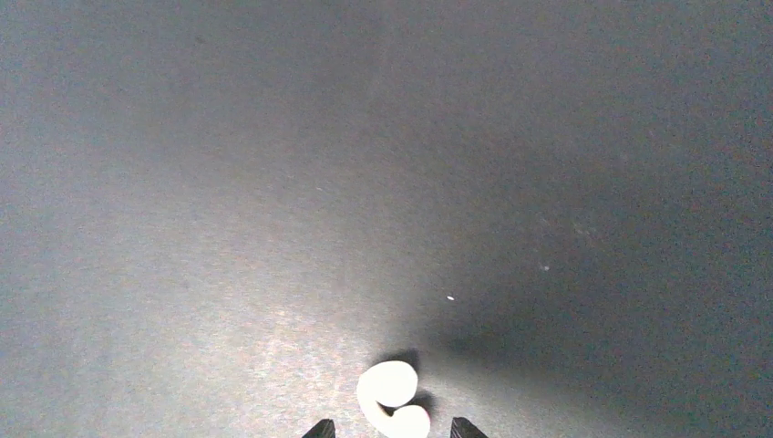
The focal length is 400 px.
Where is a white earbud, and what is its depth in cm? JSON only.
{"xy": [387, 383], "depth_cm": 14.0}
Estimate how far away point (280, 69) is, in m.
0.162
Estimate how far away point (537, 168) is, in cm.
13.9
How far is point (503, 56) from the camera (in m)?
0.144
